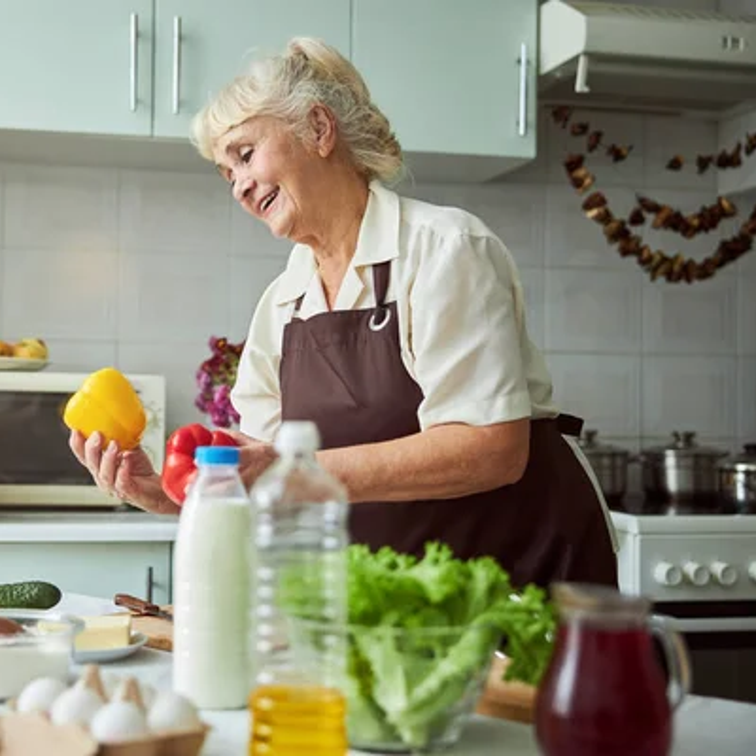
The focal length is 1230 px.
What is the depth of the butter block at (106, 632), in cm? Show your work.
Edge pixels: (75, 636), (131, 632)
Actual span parallel to the image plane ≈ 5.7 cm
Span in the image = sqrt((131 - 75)^2 + (636 - 632)^2) = 56 px
Distance = focal length * actual span / span in the image = 1230 * 5.7 / 56 = 125.2 cm
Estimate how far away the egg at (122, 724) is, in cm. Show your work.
Edge pixels: (89, 728), (147, 728)
Actual span parallel to the image plane ≈ 4.0 cm
Span in the image = 147 - 89 = 58 px
Distance = focal length * actual span / span in the image = 1230 * 4.0 / 58 = 84.8 cm
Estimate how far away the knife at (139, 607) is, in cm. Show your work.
Edge pixels: (113, 598), (173, 619)
Actual span parallel to the image plane ≈ 7.4 cm
Span in the image = sqrt((173 - 113)^2 + (619 - 598)^2) = 64 px
Distance = focal length * actual span / span in the image = 1230 * 7.4 / 64 = 142.2 cm
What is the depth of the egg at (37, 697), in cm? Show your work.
Edge pixels: (15, 710), (65, 683)
Actual span parallel to the image plane ≈ 4.3 cm
Span in the image = sqrt((65 - 15)^2 + (710 - 683)^2) = 57 px
Distance = focal length * actual span / span in the image = 1230 * 4.3 / 57 = 92.8 cm
